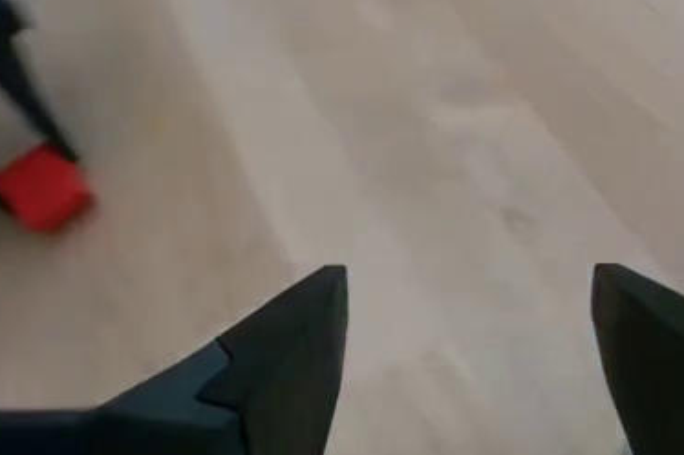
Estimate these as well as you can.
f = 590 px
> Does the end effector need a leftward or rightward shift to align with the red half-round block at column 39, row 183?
The side of the gripper that the red half-round block at column 39, row 183 is on is the left.
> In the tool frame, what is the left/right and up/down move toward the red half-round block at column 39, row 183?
The sideways and vertical offset from the gripper's axis to the red half-round block at column 39, row 183 is 7.4 inches left and 1.6 inches down.
